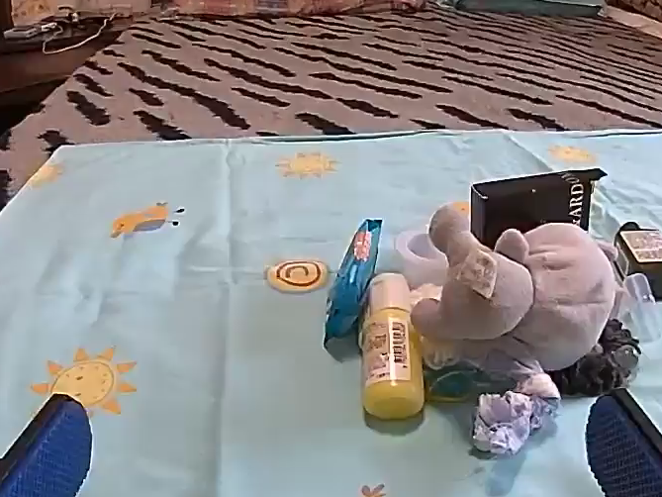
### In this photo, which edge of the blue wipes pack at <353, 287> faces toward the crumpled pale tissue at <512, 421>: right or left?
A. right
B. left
A. right

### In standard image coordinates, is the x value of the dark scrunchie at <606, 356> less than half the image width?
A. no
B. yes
A. no

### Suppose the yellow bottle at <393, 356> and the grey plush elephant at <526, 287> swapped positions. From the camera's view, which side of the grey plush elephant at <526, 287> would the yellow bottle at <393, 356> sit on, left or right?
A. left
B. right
B. right

